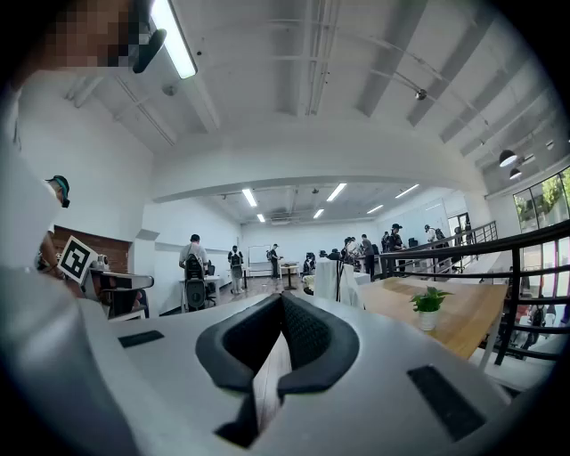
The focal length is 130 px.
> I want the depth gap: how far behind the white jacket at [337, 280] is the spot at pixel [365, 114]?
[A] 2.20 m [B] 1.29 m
B
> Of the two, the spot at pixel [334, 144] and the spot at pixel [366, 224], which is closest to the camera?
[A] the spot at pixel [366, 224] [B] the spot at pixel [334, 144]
B
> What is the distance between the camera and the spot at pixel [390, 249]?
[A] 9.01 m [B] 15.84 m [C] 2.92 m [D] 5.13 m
C
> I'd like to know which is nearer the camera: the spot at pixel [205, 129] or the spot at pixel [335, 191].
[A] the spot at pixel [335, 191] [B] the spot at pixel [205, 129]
B
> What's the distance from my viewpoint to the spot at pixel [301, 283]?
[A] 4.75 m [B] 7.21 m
A
